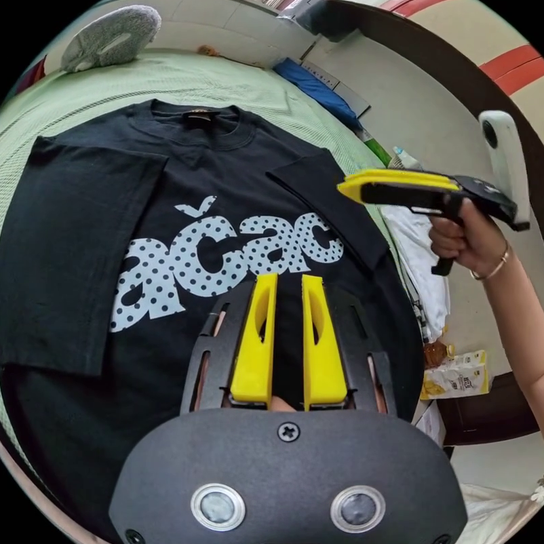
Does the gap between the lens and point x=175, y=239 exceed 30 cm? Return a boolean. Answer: false
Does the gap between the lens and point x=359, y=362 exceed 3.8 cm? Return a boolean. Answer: true
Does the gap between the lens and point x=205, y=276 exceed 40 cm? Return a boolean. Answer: false
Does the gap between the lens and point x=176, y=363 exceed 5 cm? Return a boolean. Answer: true
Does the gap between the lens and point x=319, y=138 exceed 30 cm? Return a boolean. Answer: true
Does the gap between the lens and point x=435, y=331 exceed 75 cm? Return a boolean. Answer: false
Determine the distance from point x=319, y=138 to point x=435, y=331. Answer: 59.0 cm
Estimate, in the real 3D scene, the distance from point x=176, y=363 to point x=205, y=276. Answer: 8.1 cm
